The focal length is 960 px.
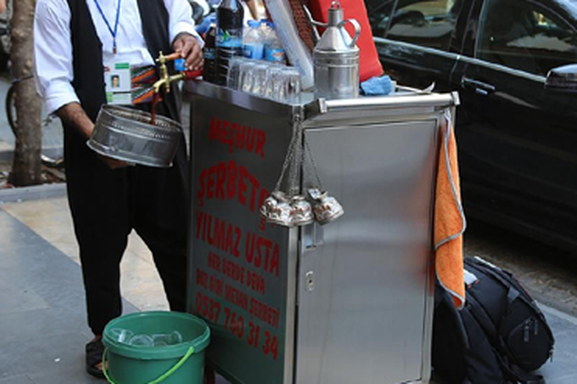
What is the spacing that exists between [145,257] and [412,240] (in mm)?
2423

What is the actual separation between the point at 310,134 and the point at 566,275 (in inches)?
121

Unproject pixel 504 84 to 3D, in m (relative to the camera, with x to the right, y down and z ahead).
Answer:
(1.24, -0.62, 5.49)

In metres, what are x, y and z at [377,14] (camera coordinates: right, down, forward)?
(0.61, -1.22, 6.55)

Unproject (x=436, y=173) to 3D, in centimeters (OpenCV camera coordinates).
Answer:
(52, -7, 335)

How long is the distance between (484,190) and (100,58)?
9.34 feet

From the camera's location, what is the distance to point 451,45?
589cm

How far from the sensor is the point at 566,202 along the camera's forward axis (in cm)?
513

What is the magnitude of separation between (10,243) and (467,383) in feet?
9.84

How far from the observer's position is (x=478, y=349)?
3830mm

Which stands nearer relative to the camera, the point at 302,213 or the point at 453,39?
the point at 302,213

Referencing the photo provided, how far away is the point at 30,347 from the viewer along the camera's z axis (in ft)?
13.7

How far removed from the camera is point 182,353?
133 inches

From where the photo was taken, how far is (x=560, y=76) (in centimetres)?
489

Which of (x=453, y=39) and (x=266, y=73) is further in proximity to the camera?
(x=453, y=39)

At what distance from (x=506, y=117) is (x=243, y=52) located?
8.08ft

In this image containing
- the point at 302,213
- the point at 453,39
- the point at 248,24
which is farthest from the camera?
the point at 453,39

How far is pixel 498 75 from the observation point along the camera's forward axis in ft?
18.2

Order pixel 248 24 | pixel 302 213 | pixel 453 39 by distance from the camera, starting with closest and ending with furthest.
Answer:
pixel 302 213
pixel 248 24
pixel 453 39

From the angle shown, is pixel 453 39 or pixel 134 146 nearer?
pixel 134 146

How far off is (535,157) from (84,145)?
271 centimetres

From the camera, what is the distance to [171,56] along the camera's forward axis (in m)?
3.50

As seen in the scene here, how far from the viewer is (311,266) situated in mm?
3142
